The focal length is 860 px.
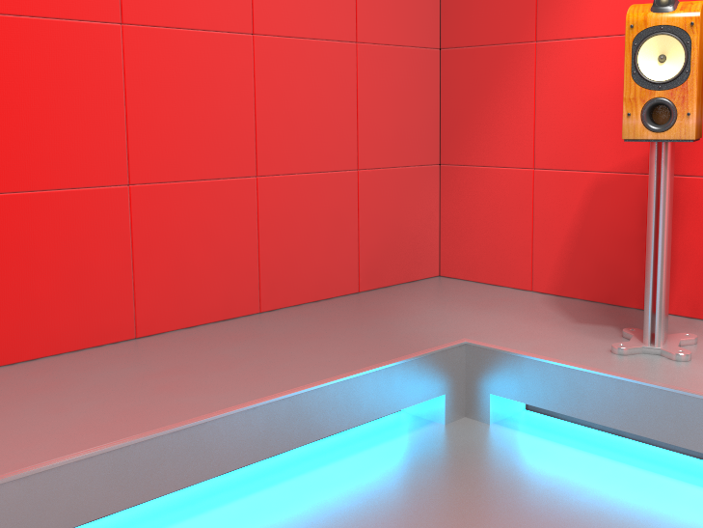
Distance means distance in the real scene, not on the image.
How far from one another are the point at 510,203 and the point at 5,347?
1.97m

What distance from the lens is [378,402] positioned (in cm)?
248

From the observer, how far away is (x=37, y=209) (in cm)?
255

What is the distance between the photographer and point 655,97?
2.41 m

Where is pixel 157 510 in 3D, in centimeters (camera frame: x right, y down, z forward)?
(-48, 61, 217)

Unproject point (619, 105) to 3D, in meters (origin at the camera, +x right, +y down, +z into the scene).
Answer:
(0.98, -0.58, 3.08)

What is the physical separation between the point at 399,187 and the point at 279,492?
1.67 metres

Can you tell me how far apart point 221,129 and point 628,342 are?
59.7 inches

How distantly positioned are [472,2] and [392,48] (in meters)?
0.40

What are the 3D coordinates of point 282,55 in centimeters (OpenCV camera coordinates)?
(-25, -76, 309)

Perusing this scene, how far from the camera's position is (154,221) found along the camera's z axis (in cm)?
282

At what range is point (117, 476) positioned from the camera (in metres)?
1.93

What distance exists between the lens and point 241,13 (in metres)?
2.95

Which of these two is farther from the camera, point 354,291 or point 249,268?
point 354,291

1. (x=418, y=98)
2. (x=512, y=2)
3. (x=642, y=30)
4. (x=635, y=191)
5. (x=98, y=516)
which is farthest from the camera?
(x=418, y=98)

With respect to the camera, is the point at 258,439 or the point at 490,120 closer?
the point at 258,439

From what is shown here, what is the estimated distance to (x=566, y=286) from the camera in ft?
11.0

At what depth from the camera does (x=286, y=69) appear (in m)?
3.11

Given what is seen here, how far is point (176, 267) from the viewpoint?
2.90 meters

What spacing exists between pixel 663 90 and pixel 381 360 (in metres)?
1.21

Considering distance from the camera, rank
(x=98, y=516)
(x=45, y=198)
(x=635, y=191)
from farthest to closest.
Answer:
(x=635, y=191) > (x=45, y=198) > (x=98, y=516)

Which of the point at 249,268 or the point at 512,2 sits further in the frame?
the point at 512,2

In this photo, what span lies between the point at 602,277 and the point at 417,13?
133cm
